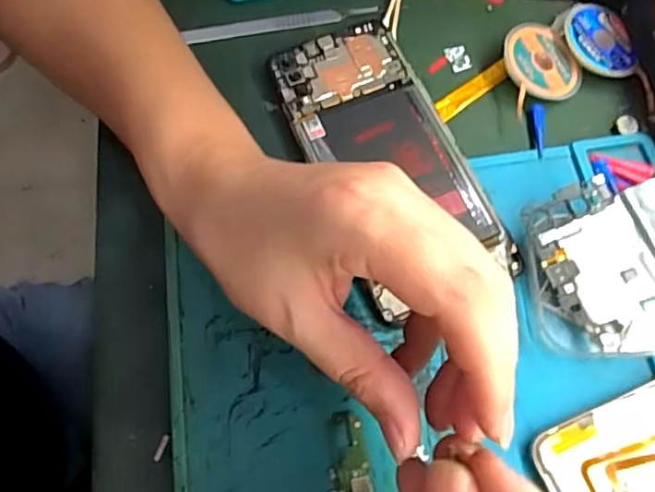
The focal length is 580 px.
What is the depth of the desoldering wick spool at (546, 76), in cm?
31.2
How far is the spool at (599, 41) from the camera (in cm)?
31.5
